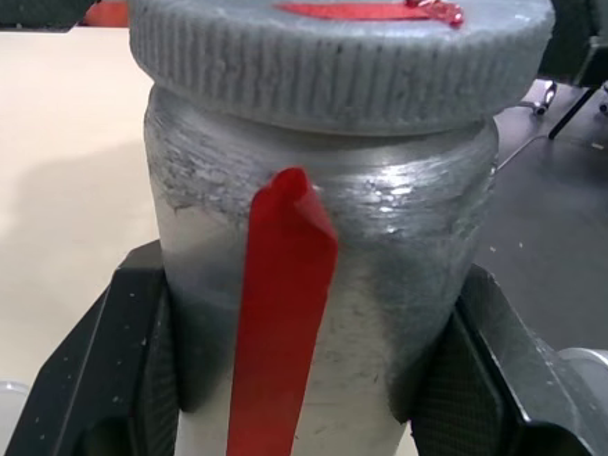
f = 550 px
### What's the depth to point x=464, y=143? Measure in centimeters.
6.2

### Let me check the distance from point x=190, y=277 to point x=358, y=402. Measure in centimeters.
2.7

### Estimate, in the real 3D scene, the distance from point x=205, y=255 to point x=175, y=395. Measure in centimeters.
2.7

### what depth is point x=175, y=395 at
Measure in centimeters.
7.9

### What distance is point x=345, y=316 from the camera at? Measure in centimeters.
6.3

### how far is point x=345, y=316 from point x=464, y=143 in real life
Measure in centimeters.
2.3

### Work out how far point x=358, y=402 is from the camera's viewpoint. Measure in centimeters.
7.3

